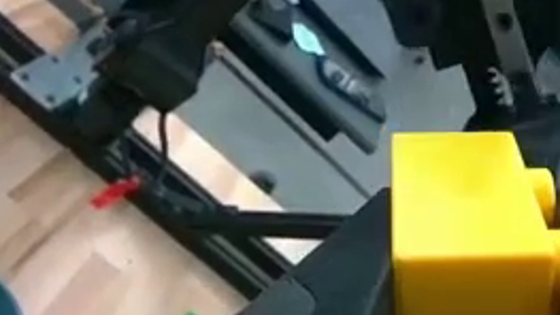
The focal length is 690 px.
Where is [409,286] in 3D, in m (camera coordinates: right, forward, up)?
(0.016, 0.083, -0.015)

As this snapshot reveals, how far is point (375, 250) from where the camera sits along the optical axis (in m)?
0.083

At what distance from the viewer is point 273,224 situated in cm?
72.6

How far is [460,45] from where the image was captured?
217 millimetres

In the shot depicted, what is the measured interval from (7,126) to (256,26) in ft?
1.554

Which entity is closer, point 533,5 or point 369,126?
point 533,5

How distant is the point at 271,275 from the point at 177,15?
310 millimetres

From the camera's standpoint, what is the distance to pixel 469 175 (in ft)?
0.319

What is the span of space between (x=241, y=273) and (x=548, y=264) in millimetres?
696

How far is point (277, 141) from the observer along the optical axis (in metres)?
2.882

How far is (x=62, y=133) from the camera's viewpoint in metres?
0.729

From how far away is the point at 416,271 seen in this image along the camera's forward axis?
82mm

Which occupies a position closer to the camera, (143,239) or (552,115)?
(552,115)

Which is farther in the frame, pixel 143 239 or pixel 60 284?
pixel 143 239

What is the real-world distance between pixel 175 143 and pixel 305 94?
0.304m

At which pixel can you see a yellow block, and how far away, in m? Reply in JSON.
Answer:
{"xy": [465, 277], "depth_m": 0.082}

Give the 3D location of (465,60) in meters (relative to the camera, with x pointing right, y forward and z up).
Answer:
(0.060, 0.218, 0.032)

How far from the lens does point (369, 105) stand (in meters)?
1.176
